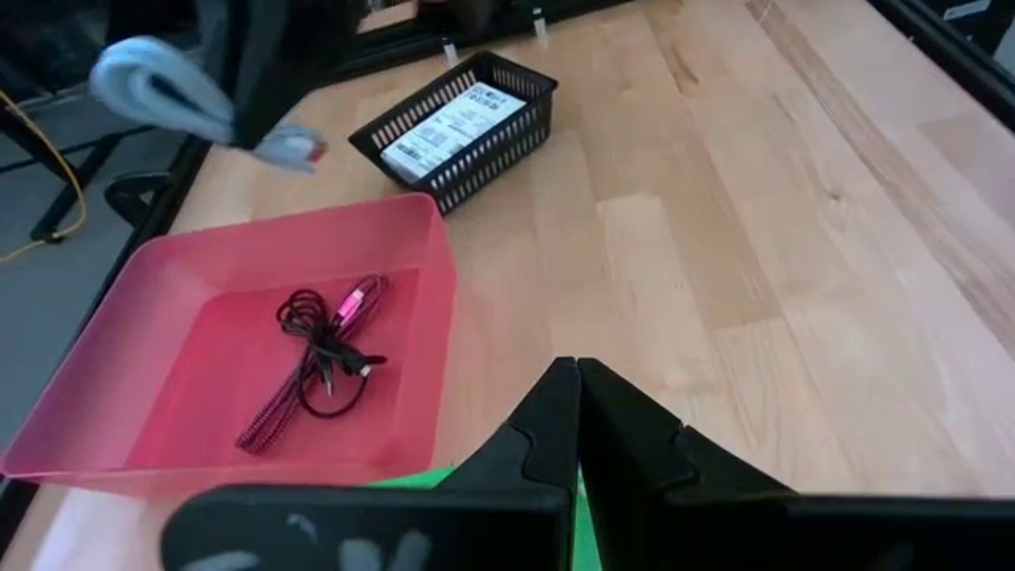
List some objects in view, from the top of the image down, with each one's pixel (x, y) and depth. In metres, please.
white label packet: [481, 107]; 0.454 m
black mesh basket: [459, 178]; 0.412 m
pink plastic bin: [154, 395]; 0.385 m

